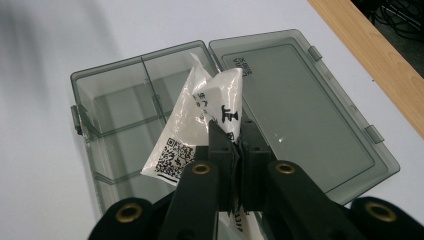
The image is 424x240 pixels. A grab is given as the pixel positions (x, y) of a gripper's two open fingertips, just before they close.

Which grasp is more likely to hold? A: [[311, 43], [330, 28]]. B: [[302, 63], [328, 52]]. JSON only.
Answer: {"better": "B", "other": "misses"}

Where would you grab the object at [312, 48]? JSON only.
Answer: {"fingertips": [[307, 61], [322, 53]]}

